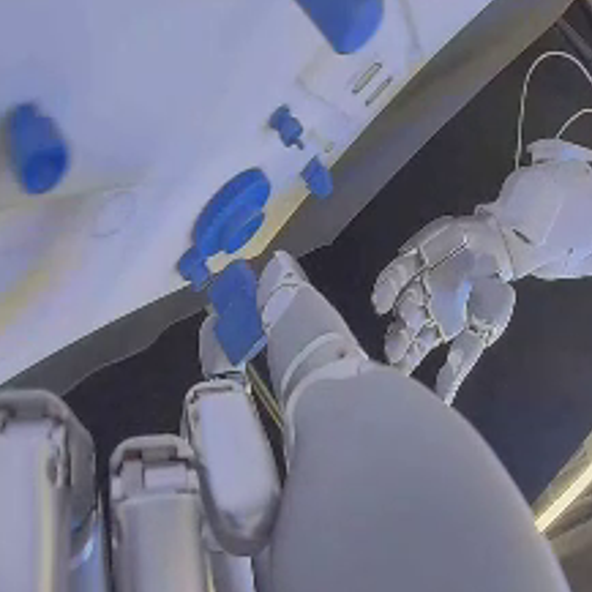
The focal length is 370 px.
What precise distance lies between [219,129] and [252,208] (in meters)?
0.07

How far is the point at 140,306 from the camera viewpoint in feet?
0.85

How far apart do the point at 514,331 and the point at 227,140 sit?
1.26 meters

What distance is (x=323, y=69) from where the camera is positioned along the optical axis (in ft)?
0.62

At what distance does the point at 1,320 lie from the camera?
0.13 m

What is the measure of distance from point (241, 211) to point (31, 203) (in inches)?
5.39

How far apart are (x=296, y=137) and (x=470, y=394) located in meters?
1.18

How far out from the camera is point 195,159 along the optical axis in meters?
0.18

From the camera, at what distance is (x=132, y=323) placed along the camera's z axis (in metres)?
0.27

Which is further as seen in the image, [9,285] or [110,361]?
[110,361]

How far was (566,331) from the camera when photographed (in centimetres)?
114.3

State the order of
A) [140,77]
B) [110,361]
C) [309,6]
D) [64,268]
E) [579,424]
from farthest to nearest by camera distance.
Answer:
1. [579,424]
2. [110,361]
3. [64,268]
4. [140,77]
5. [309,6]

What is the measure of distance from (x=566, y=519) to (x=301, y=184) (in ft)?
10.78

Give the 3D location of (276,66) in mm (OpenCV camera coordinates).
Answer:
(-10, -89, 170)

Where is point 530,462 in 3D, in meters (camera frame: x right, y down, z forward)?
(0.888, 0.467, 1.141)

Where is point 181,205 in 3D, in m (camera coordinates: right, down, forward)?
(-0.064, -0.042, 0.204)

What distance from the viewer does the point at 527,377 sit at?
3.781ft

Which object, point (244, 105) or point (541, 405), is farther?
point (541, 405)

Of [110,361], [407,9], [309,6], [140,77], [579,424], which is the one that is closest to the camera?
[309,6]

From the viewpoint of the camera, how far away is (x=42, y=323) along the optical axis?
0.16m

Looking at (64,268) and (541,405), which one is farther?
(541,405)

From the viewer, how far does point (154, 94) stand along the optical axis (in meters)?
0.12
